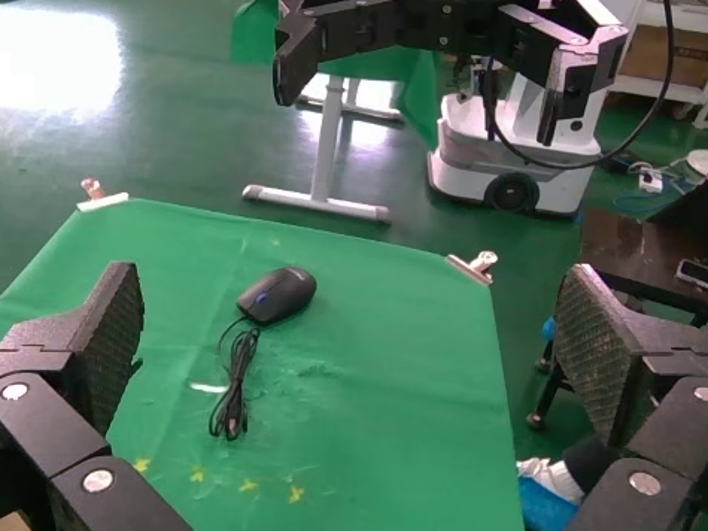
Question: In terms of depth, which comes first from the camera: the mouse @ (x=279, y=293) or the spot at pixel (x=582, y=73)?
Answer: the spot at pixel (x=582, y=73)

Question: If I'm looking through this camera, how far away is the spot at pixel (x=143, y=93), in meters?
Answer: ~2.719 m

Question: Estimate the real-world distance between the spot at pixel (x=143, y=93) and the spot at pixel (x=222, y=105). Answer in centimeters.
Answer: ~34.8 cm

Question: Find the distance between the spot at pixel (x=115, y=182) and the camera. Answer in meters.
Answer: ~2.115 m

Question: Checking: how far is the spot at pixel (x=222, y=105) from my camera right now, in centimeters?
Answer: ~272.9 cm

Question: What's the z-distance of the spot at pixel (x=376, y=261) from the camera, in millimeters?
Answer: ~876 mm

